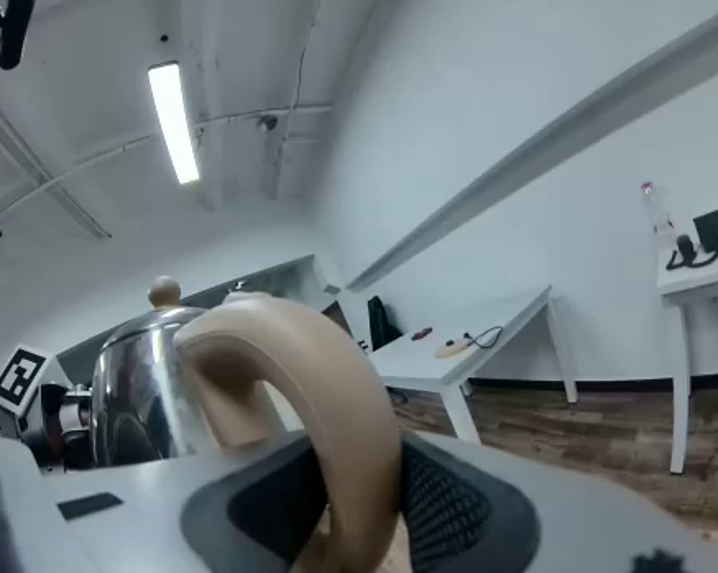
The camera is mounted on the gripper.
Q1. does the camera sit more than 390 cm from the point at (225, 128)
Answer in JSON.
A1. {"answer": false}

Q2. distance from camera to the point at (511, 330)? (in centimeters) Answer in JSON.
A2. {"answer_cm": 95}

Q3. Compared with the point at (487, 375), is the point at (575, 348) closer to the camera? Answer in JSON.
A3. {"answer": true}

